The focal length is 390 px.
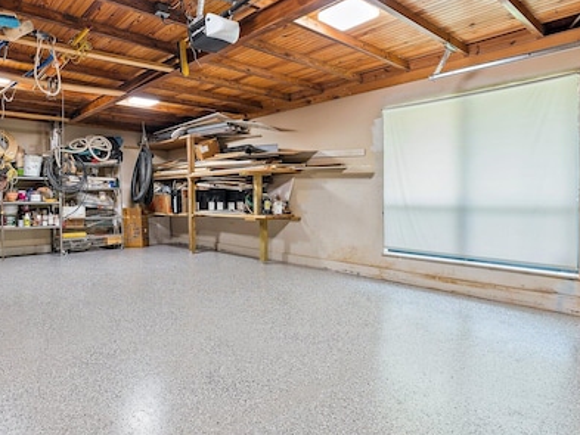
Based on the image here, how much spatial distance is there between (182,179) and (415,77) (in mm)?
4574

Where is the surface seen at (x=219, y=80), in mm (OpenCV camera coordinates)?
(-968, -1838, 5026)

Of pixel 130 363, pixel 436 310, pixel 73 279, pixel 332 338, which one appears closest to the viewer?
pixel 130 363

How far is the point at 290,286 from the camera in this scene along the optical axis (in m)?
4.50

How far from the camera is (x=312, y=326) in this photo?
10.3 feet

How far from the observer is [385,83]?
5.00 m

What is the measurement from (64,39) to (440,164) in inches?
164

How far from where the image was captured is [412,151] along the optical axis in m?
4.83

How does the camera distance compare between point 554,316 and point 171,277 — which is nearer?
point 554,316

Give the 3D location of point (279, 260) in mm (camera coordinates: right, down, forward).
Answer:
(-218, 676, 6365)

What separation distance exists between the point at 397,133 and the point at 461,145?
2.43ft

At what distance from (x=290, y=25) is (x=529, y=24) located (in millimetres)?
2011

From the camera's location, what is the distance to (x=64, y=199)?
267 inches

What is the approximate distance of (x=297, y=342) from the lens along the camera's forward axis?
276 cm

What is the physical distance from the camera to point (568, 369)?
8.65 feet

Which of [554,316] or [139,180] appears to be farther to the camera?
[139,180]

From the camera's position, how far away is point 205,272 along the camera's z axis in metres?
5.20

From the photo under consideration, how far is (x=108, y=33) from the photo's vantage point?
3.26 meters

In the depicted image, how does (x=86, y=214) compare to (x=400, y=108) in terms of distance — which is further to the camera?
(x=86, y=214)

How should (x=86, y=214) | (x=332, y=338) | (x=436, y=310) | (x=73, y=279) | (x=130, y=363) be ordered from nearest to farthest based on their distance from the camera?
(x=130, y=363) < (x=332, y=338) < (x=436, y=310) < (x=73, y=279) < (x=86, y=214)

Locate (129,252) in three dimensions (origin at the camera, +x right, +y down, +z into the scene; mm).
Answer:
(-3005, 654, 6863)

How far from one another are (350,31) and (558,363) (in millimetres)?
3035

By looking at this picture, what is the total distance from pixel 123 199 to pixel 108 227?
690 mm
